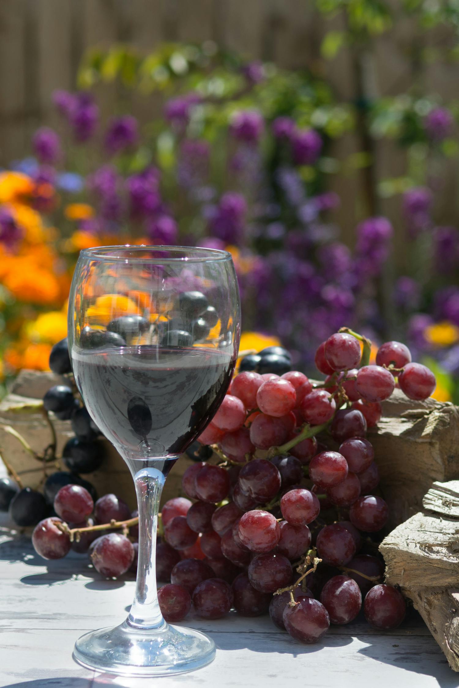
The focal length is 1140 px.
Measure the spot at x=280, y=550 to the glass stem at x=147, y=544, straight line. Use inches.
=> Roughly 2.9 in
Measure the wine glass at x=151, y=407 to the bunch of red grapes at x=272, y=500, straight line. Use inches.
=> Roughly 3.8 in
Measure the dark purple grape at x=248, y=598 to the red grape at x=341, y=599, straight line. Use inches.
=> Roughly 1.8 in
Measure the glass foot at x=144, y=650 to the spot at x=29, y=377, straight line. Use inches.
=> Roughly 11.1 in
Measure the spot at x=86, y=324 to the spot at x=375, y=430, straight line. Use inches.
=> Roughly 6.8 in
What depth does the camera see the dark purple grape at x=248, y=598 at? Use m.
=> Roughly 0.540 m
